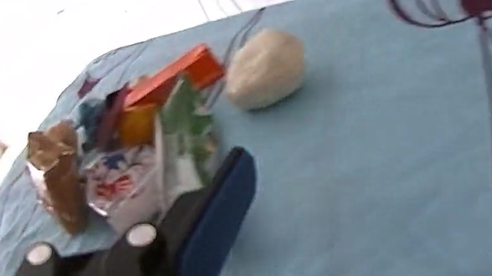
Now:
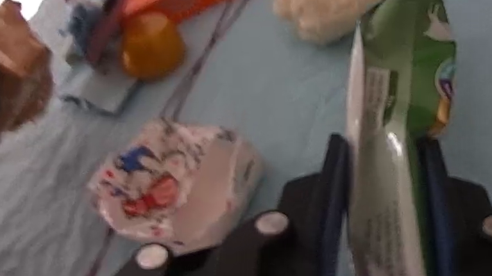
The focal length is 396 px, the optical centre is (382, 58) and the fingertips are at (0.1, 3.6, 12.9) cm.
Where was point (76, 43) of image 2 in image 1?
[87, 135]
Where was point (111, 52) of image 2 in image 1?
[116, 139]
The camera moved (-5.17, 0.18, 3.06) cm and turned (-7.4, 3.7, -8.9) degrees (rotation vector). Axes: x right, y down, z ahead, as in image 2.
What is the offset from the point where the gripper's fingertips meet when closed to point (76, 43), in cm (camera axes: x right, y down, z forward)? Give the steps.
Same point in image 1: (87, 135)
Lens distortion: too large to triangulate
Depth ≈ 20.6 cm
Right of the camera ≈ -20.5 cm
Down from the camera ≈ -1.0 cm
From the fingertips = (right, down, depth) - fingertips = (-20.5, -1.0, 20.6) - (0.1, 3.6, 12.9) = (-20.6, -4.6, 7.7) cm
Is that point where the fingertips would close? no
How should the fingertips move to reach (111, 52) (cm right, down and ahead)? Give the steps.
Same point in image 1: (116, 139)
Lens distortion: too large to triangulate
Depth ≈ 20.5 cm
Right of the camera ≈ -17.0 cm
Down from the camera ≈ -0.4 cm
From the fingertips = (right, down, depth) - fingertips = (-17.0, -0.4, 20.5) - (0.1, 3.6, 12.9) = (-17.1, -4.0, 7.6) cm
Is that point where the fingertips would close? no
